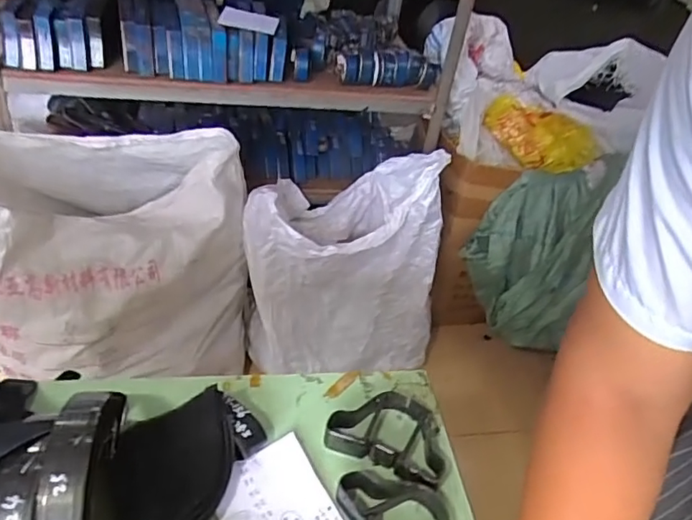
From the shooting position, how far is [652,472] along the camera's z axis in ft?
1.229

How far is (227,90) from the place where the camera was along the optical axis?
1.279m

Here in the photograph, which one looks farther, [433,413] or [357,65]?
[357,65]

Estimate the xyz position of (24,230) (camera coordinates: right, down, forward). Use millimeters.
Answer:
(-593, -55, 1030)

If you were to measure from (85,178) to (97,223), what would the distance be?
0.575 ft

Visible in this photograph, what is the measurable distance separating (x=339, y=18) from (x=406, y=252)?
0.682 metres

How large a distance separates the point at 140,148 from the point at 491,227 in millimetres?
904

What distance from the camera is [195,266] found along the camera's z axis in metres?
1.250

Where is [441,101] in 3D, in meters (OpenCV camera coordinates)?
(0.256, -0.426, 1.504)

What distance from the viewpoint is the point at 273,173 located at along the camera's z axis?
5.142 feet

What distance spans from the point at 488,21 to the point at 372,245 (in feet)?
2.493

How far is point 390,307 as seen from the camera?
4.930 ft

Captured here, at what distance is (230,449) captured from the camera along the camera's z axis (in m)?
0.544

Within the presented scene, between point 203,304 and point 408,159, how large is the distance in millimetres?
619

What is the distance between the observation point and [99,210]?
1371 mm

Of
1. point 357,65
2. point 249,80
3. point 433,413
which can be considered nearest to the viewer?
point 433,413

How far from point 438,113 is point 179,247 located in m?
0.791

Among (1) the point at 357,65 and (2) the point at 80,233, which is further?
(1) the point at 357,65

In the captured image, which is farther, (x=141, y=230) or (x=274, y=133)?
(x=274, y=133)

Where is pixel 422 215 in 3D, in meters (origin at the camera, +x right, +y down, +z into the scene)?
(0.185, -0.107, 1.354)

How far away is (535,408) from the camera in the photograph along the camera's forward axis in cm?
159.4

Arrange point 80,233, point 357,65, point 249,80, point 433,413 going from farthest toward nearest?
point 357,65, point 249,80, point 80,233, point 433,413

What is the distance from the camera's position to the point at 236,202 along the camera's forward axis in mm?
1292
